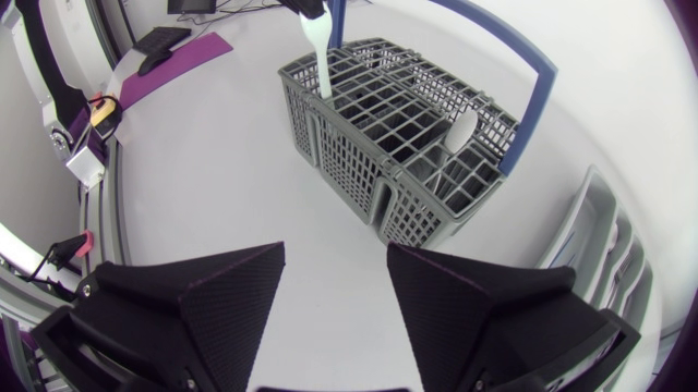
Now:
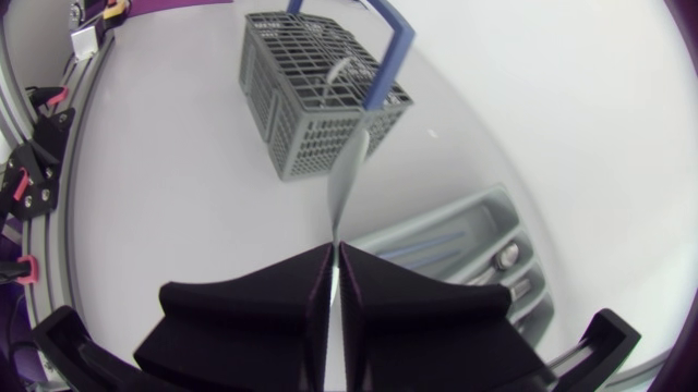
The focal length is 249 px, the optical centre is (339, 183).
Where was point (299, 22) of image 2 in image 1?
[352, 57]
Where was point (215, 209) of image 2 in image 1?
[348, 329]
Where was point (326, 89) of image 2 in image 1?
[456, 166]
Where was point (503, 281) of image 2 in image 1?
[613, 268]
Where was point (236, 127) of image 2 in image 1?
[324, 215]
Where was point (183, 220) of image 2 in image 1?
[317, 354]
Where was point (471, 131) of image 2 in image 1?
hidden
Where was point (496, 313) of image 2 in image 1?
on the gripper
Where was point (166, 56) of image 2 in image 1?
[189, 142]
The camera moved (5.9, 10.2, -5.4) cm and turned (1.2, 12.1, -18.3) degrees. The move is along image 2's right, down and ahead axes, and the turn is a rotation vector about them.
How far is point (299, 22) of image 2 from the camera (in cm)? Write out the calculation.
Same point in image 1: (352, 57)
Lens distortion: too large to triangulate
Depth by eye ≈ 29.1 cm
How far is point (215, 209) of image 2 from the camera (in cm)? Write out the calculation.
Same point in image 1: (348, 329)
Lens distortion: too large to triangulate
Depth by eye ≈ 24.8 cm
